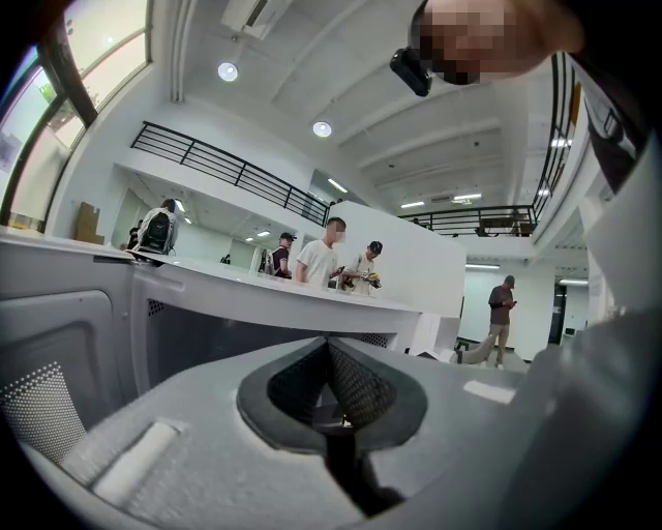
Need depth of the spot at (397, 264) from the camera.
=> The distance from the camera to the spot at (397, 264) is 292.0 centimeters.
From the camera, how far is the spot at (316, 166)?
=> In camera coordinates, the spot at (316, 166) has a depth of 461.4 centimeters.
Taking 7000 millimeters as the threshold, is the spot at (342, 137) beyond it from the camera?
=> no
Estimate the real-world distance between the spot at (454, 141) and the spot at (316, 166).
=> A straight line from the spot at (454, 141) to the spot at (316, 166) would be 446.4 centimeters long.
